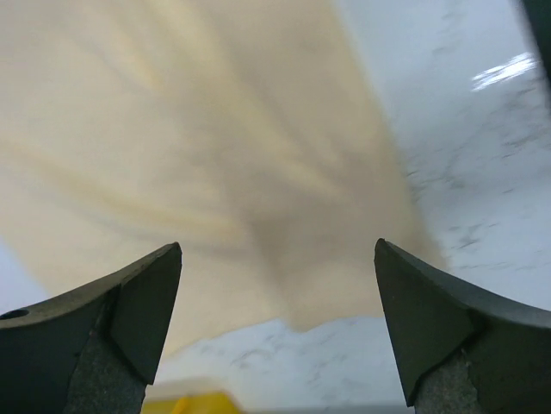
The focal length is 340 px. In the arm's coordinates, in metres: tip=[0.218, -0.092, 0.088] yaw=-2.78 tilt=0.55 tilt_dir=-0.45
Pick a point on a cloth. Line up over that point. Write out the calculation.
Cloth: pixel (217, 127)
Where the gripper would land: (324, 184)
Gap right in the image ≈ -0.073 m
Gap up in the image ≈ 0.030 m
Image right, in the arm's axes = (cos(yaw), sin(yaw)) = (cos(-2.78), sin(-2.78)) = (-0.935, -0.354)
Image up, in the arm's axes = (-sin(yaw), cos(yaw)) = (0.354, -0.935)
Move = gap right × image right + gap up × image up = -0.073 × (-0.935, -0.354) + 0.030 × (0.354, -0.935) = (0.079, -0.002) m
Goal = tip + move = (0.218, -0.092) + (0.079, -0.002) = (0.297, -0.094) m
Length of the move = √(0.079² + (-0.002)²) = 0.079 m
Lined up already (within 0.02 m)? 0.079 ≥ 0.02, so no
